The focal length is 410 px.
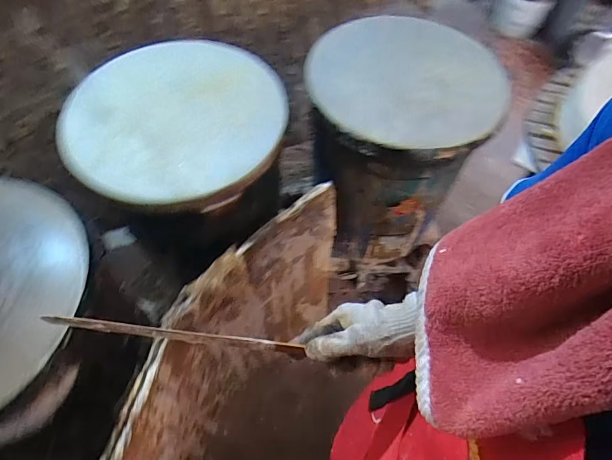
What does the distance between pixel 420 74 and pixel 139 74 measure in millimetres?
546

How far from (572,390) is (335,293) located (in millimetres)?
1318

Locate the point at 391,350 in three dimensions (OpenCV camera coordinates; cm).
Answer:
(9.6, 13.4, 45.7)

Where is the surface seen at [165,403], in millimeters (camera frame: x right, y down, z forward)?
(-239, 295, 694)

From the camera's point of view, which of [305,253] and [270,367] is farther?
[270,367]

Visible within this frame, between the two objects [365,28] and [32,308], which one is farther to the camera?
[365,28]

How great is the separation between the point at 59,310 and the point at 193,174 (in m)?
0.287

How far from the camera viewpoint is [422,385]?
27.5 cm

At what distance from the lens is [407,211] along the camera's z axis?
915 millimetres

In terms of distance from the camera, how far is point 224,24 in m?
1.018

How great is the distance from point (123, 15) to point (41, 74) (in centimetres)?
25.8

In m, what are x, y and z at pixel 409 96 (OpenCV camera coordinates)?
(0.198, -0.254, 0.778)

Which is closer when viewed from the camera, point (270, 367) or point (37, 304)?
point (37, 304)

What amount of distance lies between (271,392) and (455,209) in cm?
115.1

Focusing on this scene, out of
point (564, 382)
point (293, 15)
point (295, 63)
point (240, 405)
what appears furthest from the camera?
point (240, 405)

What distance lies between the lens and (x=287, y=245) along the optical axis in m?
0.832

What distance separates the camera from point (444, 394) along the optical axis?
265 millimetres

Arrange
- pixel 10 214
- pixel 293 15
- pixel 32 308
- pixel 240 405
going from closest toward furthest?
1. pixel 32 308
2. pixel 10 214
3. pixel 293 15
4. pixel 240 405

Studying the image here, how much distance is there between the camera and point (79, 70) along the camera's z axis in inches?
38.75

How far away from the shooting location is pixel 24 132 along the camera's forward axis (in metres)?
1.082

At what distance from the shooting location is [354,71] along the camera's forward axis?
78.7 cm

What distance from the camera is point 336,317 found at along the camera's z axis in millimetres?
486

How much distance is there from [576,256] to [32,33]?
3.567 feet
